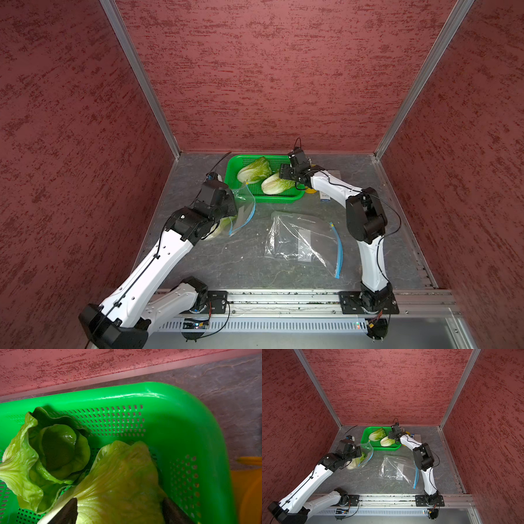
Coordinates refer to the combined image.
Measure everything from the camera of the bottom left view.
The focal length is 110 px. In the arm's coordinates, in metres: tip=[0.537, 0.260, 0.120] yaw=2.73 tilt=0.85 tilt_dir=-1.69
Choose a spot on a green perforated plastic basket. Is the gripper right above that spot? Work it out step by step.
Green perforated plastic basket: at (177, 419)
Where the gripper would land: (121, 504)
Offset right in the image ≈ 0.057 m
Offset up in the image ≈ 0.074 m
Image right, in the arm's axes = (cos(yaw), sin(yaw)) = (cos(2.73), sin(2.73)) = (-0.916, 0.400)
Image up, in the arm's axes = (-sin(yaw), cos(yaw)) = (-0.400, -0.916)
Move = offset right * image right + offset up * image up = 0.057 * (-0.916, 0.400) + 0.074 * (-0.400, -0.916) = (-0.082, -0.045) m
Goal = tip + move = (0.537, 0.260) + (-0.082, -0.045) = (0.455, 0.215) m
Distance to move = sqrt((-0.082)^2 + (-0.045)^2) = 0.094 m
Lined up (within 0.02 m)? 0.094 >= 0.02, so no
